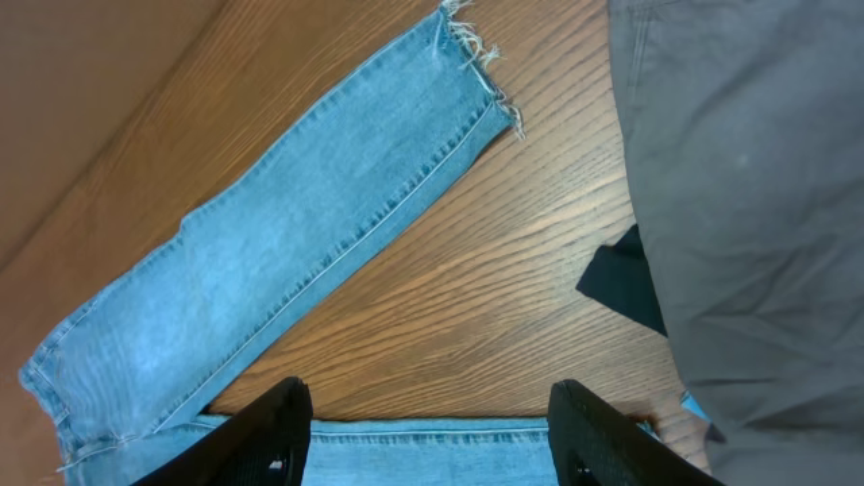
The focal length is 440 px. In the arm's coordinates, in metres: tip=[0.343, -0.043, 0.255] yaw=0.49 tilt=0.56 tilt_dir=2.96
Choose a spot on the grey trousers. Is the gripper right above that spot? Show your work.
Grey trousers: pixel (739, 69)
Where the gripper would land: (583, 260)
Error right in the picture: about 0.089 m
Error up in the picture: about 0.126 m
Picture right, in the arm's axes = (cos(yaw), sin(yaw)) = (cos(0.49), sin(0.49)) = (0.882, 0.471)
Picture up, in the arm's axes = (-sin(yaw), cos(yaw)) = (-0.471, 0.882)
Move = error right * picture right + error up * picture up = 0.089 * (0.882, 0.471) + 0.126 * (-0.471, 0.882) = (0.019, 0.153) m
New position = tip + move = (0.343, -0.043) + (0.019, 0.153) = (0.362, 0.110) m
Length of the move = sqrt(0.019^2 + 0.153^2) = 0.154 m
Lined up (within 0.02 m)? 0.154 >= 0.02, so no
